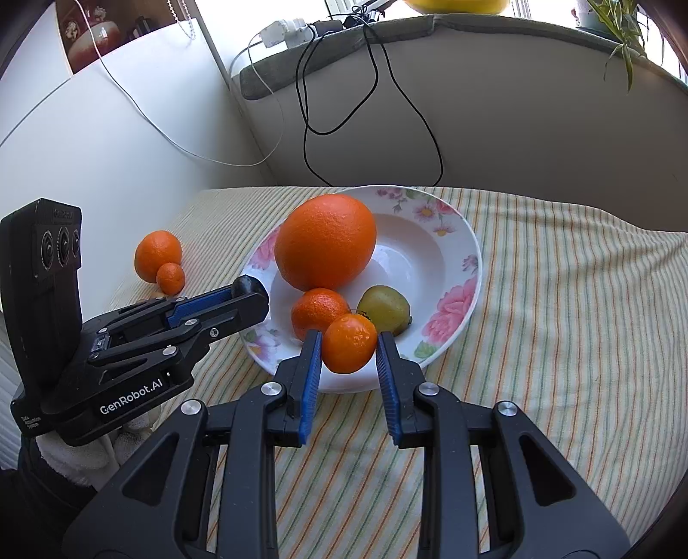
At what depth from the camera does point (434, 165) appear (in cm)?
42.2

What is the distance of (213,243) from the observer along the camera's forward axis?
1.032 feet

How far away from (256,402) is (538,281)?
0.616 ft

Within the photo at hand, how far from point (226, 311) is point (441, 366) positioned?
126mm

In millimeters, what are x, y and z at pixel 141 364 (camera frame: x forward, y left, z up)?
(80, 83, -38)

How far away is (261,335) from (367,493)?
11.8cm

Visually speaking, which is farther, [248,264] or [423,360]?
[248,264]

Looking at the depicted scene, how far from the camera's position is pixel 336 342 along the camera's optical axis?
108 millimetres

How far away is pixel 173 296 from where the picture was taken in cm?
27.2

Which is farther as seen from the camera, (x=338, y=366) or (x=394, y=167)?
(x=394, y=167)

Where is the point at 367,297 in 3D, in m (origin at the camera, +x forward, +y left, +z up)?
(0.156, -0.013, -0.015)

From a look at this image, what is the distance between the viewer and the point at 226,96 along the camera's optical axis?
18.14 inches

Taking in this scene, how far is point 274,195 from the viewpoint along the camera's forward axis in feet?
1.11

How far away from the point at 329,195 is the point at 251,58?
20.95 inches

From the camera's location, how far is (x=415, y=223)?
0.20 meters

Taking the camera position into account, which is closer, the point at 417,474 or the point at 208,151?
the point at 417,474

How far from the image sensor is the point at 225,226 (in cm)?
33.1
